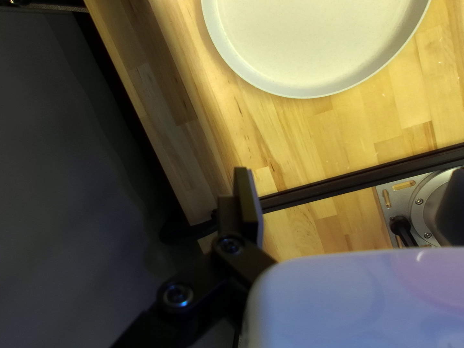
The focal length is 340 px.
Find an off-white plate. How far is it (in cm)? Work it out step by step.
Location: (304, 47)
Edges: (217, 49), (401, 49)
Apparent size = 401 - 217 = 184 px
True size ≈ 21.4 cm
Distance from the camera = focal length × true size / apparent size = 340 × 21.4 / 184 = 39.5 cm
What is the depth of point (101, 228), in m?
0.517
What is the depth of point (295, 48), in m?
0.419
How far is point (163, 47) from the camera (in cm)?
45.4
